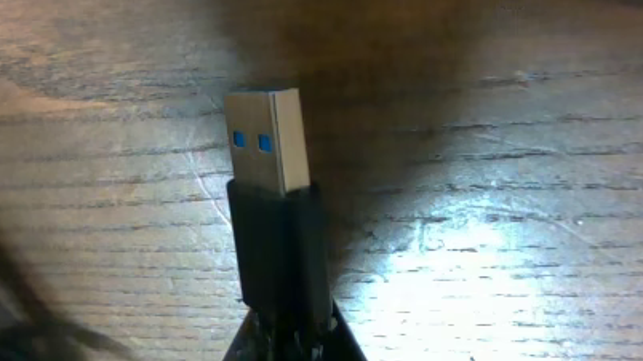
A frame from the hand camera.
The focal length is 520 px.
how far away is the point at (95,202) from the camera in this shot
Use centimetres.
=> 9.8 cm
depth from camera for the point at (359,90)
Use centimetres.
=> 7.7 cm
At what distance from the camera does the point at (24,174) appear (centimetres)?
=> 9.7 cm
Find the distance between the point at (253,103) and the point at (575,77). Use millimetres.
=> 43 mm
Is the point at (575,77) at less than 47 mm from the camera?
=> no
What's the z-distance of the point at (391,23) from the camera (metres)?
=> 0.070 m
